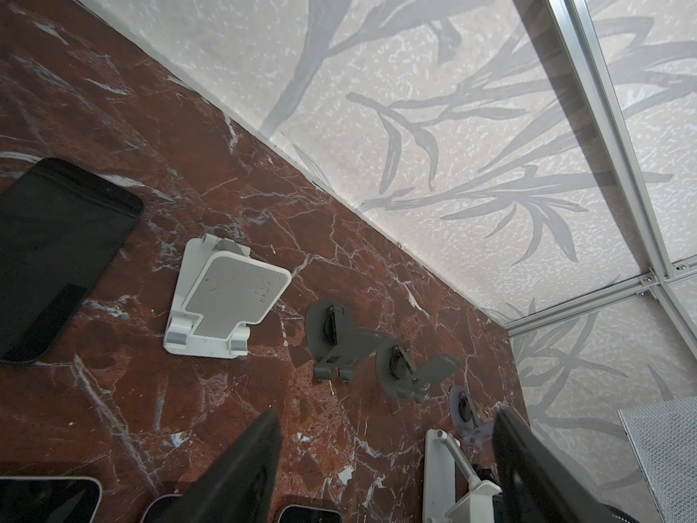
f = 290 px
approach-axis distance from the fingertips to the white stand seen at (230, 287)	14.2 centimetres
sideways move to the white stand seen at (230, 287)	12.3 centimetres left
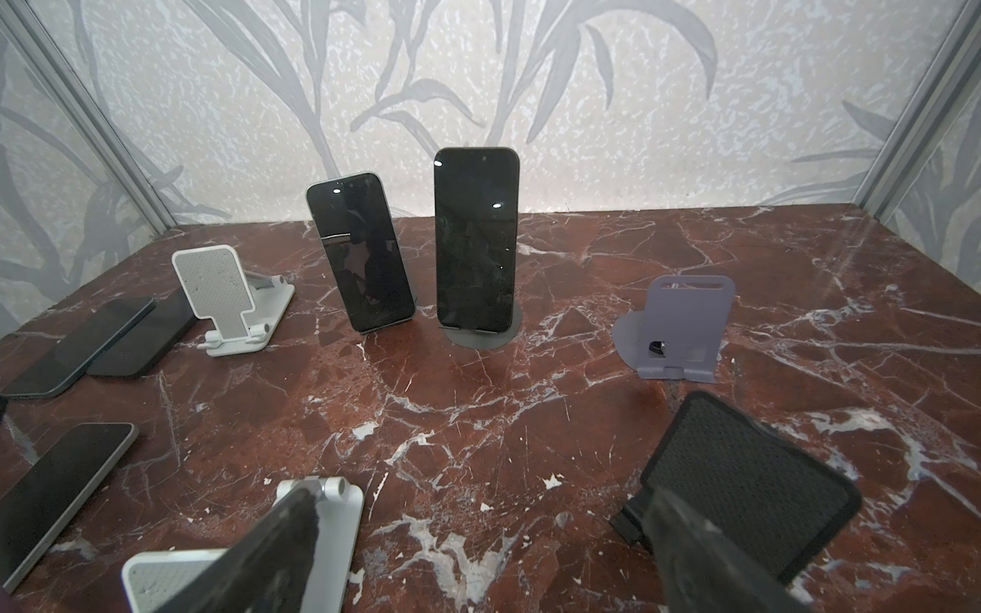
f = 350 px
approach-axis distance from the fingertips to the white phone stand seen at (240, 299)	26.9 centimetres
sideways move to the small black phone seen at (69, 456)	34.7 centimetres left
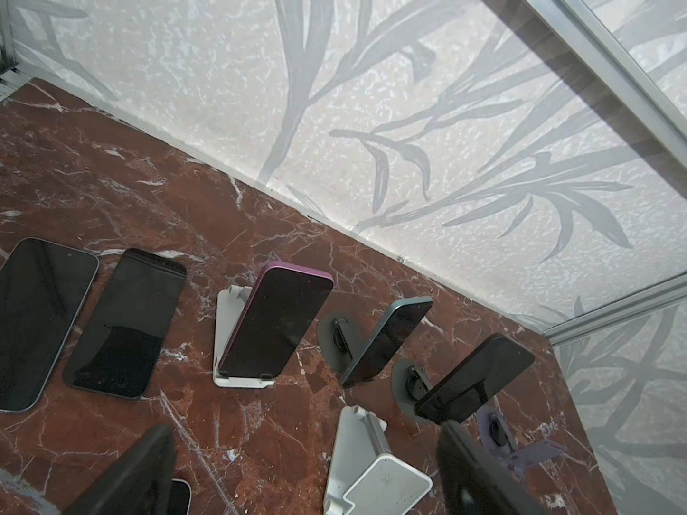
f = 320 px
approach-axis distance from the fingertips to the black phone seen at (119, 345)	18.5 centimetres
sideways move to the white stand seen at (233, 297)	8.5 centimetres left
